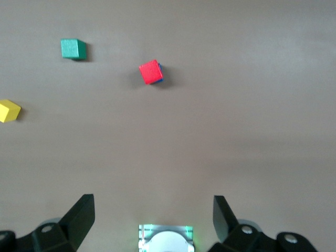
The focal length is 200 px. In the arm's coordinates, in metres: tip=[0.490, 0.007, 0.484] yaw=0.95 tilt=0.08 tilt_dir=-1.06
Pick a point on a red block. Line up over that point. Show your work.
Red block: pixel (151, 72)
Going straight down, the gripper lands at: (169, 116)
Error right in the picture ≈ -0.046 m
Error up in the picture ≈ 0.131 m
Picture right, in the arm's axes = (cos(yaw), sin(yaw)) = (cos(0.95), sin(0.95)) = (0.582, 0.813)
Picture up, in the arm's axes = (-sin(yaw), cos(yaw)) = (-0.813, 0.582)
Move = error right · picture right + error up · picture up = -0.046 · (0.582, 0.813) + 0.131 · (-0.813, 0.582) = (-0.133, 0.039) m
New position = tip + move = (0.490, 0.007) + (-0.133, 0.039) = (0.357, 0.046) m
Length of the move = √((-0.133)² + 0.039²) = 0.139 m
Already lined up (within 0.02 m)? 0.139 ≥ 0.02, so no
